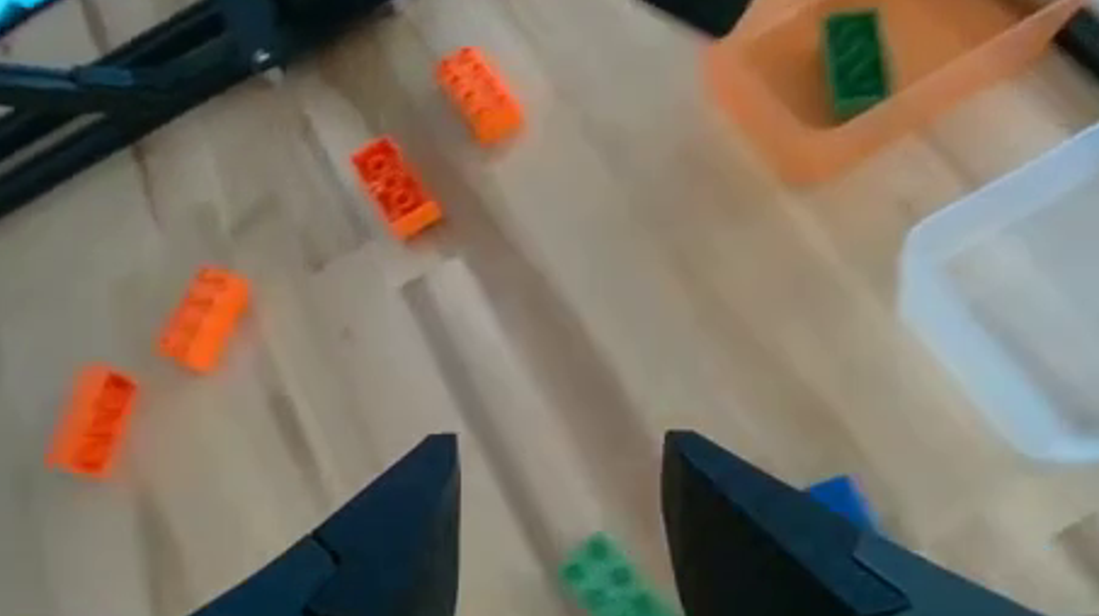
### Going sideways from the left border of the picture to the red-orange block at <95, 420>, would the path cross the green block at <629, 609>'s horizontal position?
No

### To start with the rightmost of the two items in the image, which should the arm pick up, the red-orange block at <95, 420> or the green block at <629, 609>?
The green block

